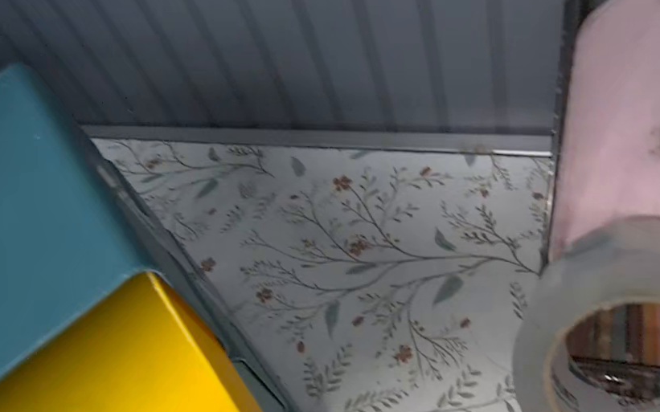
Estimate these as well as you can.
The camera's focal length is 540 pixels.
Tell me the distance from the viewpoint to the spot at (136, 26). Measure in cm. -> 60.2 cm
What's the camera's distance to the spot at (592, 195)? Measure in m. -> 0.288 m
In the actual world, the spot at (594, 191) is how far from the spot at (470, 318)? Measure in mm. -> 142 mm
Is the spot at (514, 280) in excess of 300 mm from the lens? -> yep
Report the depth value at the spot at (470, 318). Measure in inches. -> 15.5 in
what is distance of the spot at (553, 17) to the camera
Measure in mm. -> 412 mm
